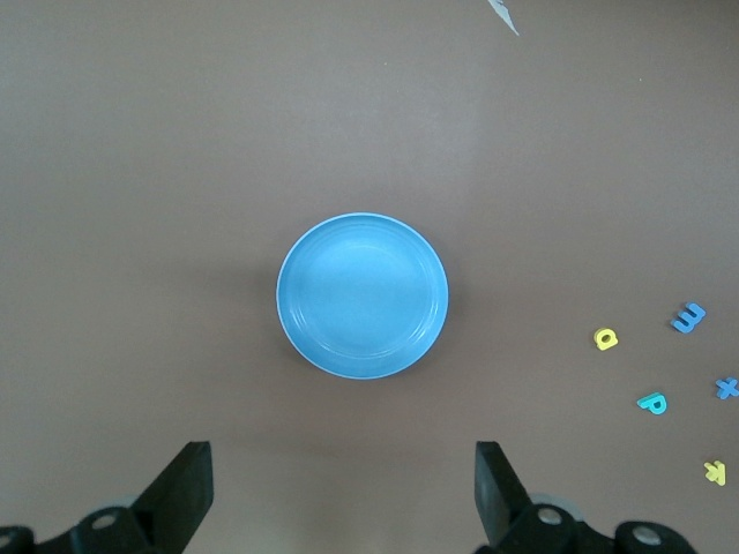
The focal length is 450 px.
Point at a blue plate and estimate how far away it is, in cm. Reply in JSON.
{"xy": [363, 291], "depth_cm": 53.3}
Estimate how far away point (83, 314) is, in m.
0.54
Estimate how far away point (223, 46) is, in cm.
48.5
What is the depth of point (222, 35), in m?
0.48
